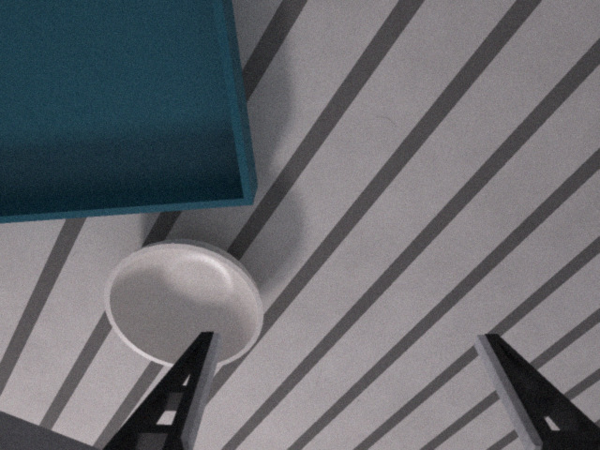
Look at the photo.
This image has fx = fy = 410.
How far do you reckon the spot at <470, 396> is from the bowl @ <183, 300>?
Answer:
8.3 in
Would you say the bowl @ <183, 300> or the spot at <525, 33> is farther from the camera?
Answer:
The bowl @ <183, 300>
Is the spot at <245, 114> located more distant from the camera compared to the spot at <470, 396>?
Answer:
No
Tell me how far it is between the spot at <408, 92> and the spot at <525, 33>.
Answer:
2.2 in
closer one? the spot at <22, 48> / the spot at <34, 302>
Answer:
The spot at <22, 48>
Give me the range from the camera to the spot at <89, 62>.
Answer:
7.5 in
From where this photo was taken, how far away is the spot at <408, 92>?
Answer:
7.8 in
